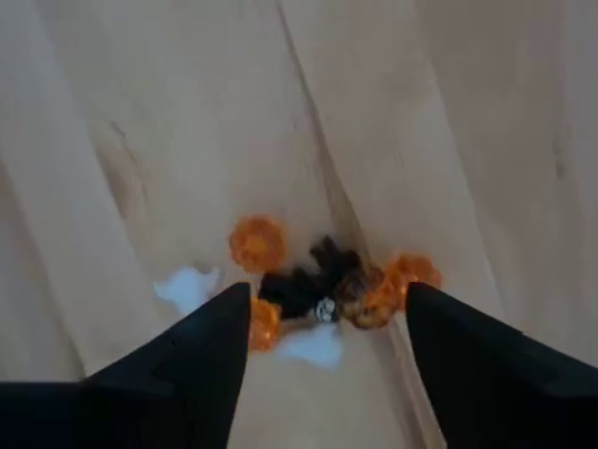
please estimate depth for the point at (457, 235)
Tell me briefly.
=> It's 6.2 inches away.
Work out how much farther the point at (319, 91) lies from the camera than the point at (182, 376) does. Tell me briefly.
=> Around 3.7 inches, I think.
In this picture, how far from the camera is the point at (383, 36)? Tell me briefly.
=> Its depth is about 5.8 inches.
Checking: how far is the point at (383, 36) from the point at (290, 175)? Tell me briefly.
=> Best guess: 2.4 inches.
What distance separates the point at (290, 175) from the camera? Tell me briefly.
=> That's 6.2 inches.
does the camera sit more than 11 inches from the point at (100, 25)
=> No.
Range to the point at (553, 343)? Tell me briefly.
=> That's 6.3 inches.
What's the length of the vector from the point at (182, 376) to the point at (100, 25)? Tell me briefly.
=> The distance is about 6.0 inches.
